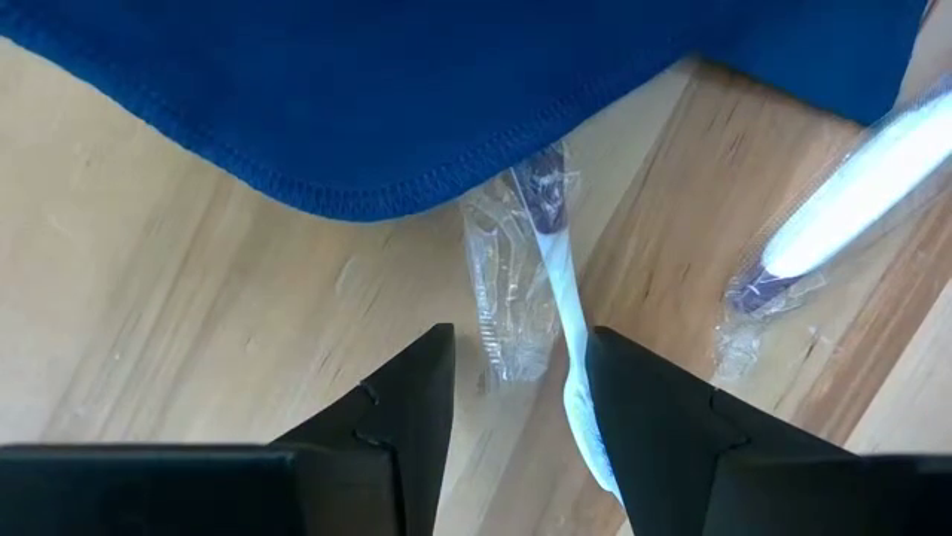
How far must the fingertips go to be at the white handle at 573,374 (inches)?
0.5 in

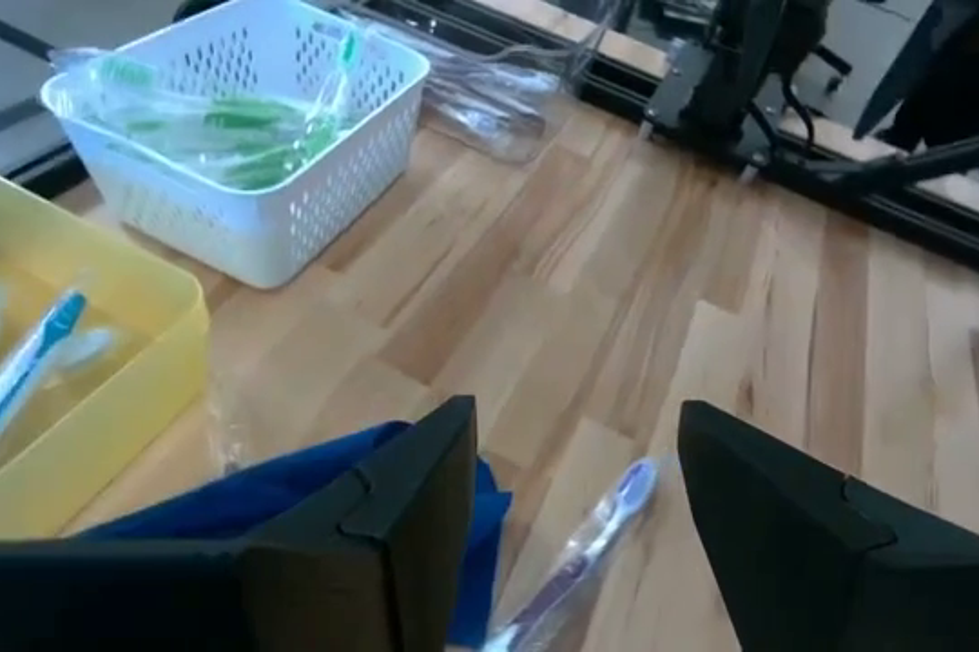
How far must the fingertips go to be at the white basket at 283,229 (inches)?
10.8 in

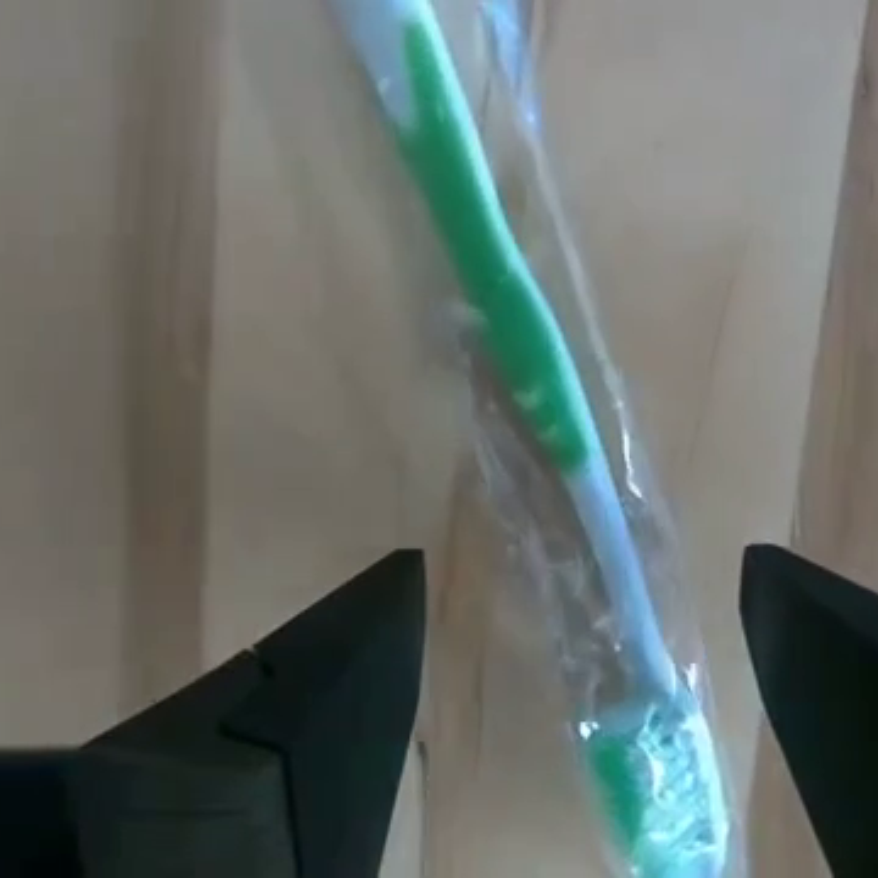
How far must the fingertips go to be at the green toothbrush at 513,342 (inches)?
1.3 in

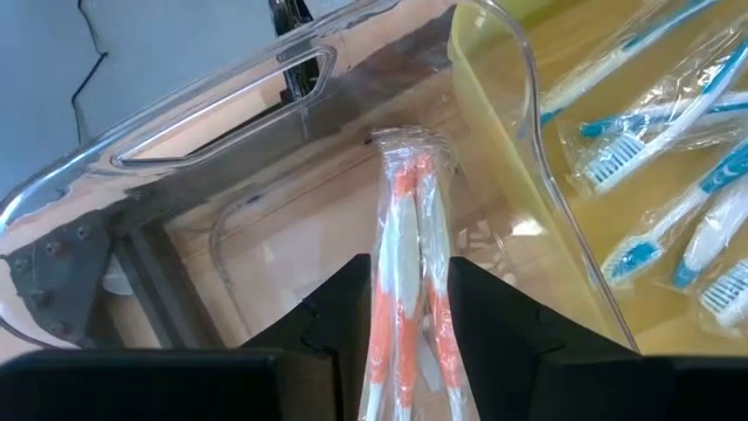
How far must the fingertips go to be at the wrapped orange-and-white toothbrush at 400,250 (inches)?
2.6 in

